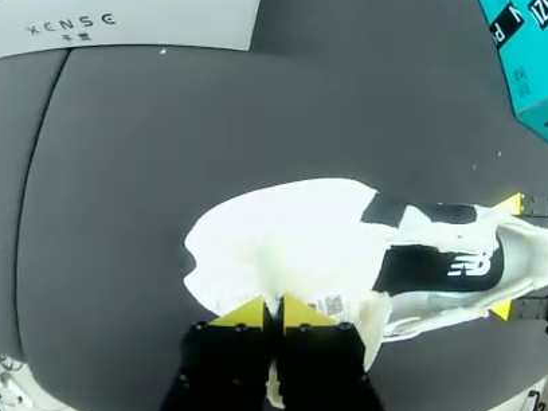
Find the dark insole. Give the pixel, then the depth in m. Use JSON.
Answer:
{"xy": [433, 266], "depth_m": 0.191}

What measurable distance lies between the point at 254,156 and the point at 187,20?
13.3cm

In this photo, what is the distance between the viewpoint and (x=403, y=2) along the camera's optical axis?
0.273m

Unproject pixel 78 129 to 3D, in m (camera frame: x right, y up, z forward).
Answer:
(-0.180, 0.069, 0.209)

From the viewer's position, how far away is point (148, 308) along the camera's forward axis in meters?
0.202

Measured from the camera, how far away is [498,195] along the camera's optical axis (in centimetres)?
25.4

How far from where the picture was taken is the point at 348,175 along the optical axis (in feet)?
0.763

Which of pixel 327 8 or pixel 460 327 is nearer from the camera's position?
pixel 460 327

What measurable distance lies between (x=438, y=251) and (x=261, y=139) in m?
0.169

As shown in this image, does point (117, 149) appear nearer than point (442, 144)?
Yes

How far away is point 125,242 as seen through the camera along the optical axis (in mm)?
205

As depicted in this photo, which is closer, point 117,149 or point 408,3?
point 117,149

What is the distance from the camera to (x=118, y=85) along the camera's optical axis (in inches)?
8.59

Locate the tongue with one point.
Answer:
[298,269]

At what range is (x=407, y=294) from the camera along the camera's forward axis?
19.4 centimetres

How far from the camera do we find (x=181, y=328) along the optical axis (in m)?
0.203

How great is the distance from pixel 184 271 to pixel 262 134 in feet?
0.416

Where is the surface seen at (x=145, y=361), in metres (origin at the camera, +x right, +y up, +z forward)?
(-0.108, -0.134, 0.196)

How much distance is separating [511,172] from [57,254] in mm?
503
